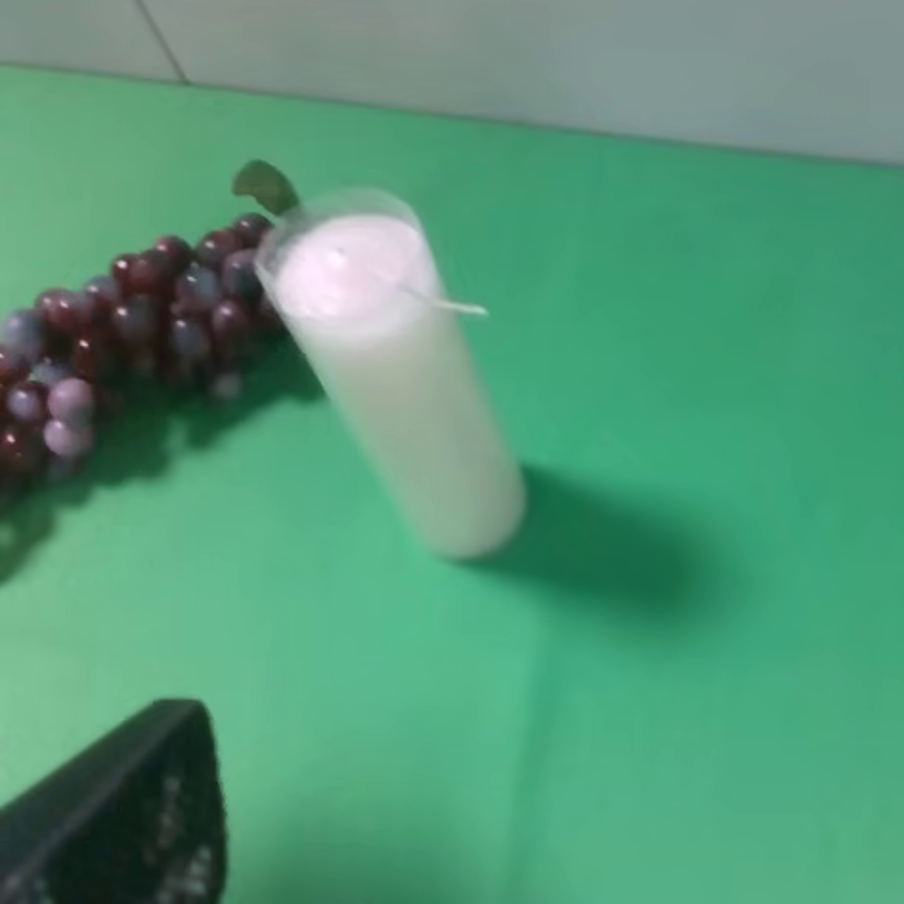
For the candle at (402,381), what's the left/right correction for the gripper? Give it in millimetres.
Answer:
66 left
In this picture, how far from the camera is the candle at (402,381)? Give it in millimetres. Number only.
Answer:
353
